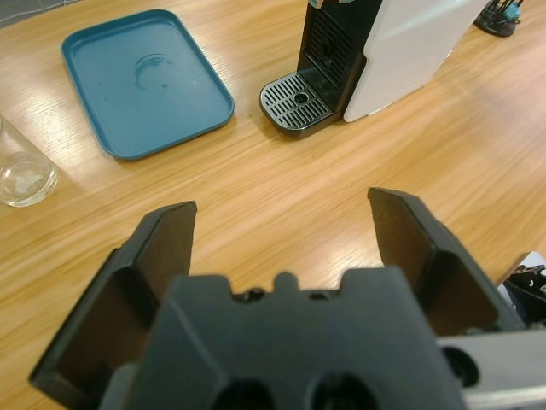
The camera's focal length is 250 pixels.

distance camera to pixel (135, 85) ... 33.7 centimetres.
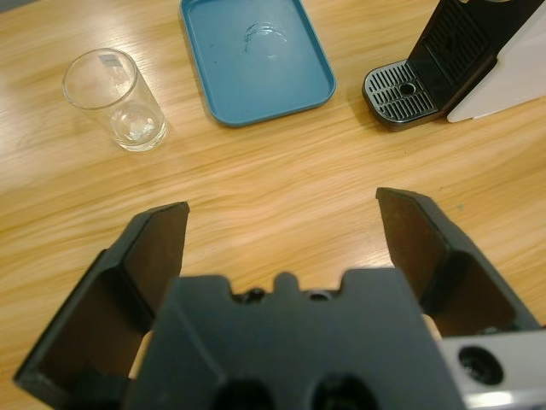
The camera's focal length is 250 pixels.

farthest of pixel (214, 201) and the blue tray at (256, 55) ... The blue tray at (256, 55).
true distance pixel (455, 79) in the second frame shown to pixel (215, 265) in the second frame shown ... 33.4 centimetres.
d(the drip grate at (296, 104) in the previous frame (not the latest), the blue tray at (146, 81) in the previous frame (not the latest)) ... 20.6 centimetres.
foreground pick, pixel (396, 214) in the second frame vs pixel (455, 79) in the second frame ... Pixel (396, 214) in the second frame.
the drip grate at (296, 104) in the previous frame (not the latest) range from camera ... 32.8 centimetres.
